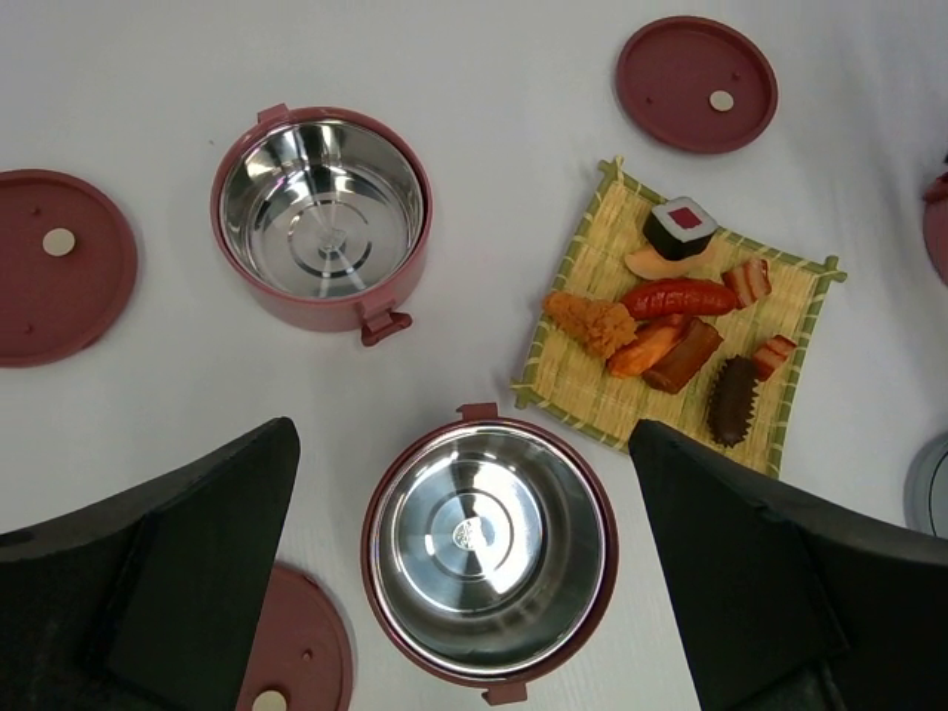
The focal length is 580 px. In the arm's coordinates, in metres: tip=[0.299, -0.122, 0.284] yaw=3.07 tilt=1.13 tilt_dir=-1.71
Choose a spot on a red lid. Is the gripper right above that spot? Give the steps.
Red lid: at (67, 243)
Where the gripper would land: (420, 483)
Gap right in the picture ≈ -0.257 m
Gap up in the picture ≈ 0.163 m
Picture right, in the arm's axes = (cos(yaw), sin(yaw)) = (cos(3.07), sin(3.07)) = (-0.997, 0.072)
Picture up, in the arm's axes = (-sin(yaw), cos(yaw)) = (-0.072, -0.997)
Move = gap right × picture right + gap up × picture up = -0.257 × (-0.997, 0.072) + 0.163 × (-0.072, -0.997) = (0.244, -0.181) m
Target = tip + move = (0.299, -0.122) + (0.244, -0.181) = (0.543, -0.303) m
Length of the move = √(0.244² + (-0.181)²) = 0.304 m
Lined up (within 0.02 m)? 0.304 ≥ 0.02, so no
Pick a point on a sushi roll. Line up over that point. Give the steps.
Sushi roll: at (679, 228)
Where the gripper would land: (420, 483)
Gap right in the picture ≈ 0.187 m
Gap up in the picture ≈ 0.190 m
Picture right, in the arm's axes = (cos(yaw), sin(yaw)) = (cos(3.07), sin(3.07)) = (-0.997, 0.072)
Picture up, in the arm's axes = (-sin(yaw), cos(yaw)) = (-0.072, -0.997)
Move = gap right × picture right + gap up × picture up = 0.187 × (-0.997, 0.072) + 0.190 × (-0.072, -0.997) = (-0.200, -0.176) m
Target = tip + move = (0.299, -0.122) + (-0.200, -0.176) = (0.099, -0.298) m
Length of the move = √((-0.200)² + (-0.176)²) = 0.266 m
Lined up already (within 0.02 m)? 0.266 ≥ 0.02, so no
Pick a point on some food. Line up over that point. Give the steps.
Food: at (600, 325)
Where the gripper would land: (420, 483)
Gap right in the picture ≈ 0.123 m
Gap up in the picture ≈ 0.112 m
Picture right, in the arm's axes = (cos(yaw), sin(yaw)) = (cos(3.07), sin(3.07)) = (-0.997, 0.072)
Picture up, in the arm's axes = (-sin(yaw), cos(yaw)) = (-0.072, -0.997)
Move = gap right × picture right + gap up × picture up = 0.123 × (-0.997, 0.072) + 0.112 × (-0.072, -0.997) = (-0.131, -0.103) m
Target = tip + move = (0.299, -0.122) + (-0.131, -0.103) = (0.168, -0.225) m
Length of the move = √((-0.131)² + (-0.103)²) = 0.167 m
Lined up already (within 0.02 m)? 0.167 ≥ 0.02, so no
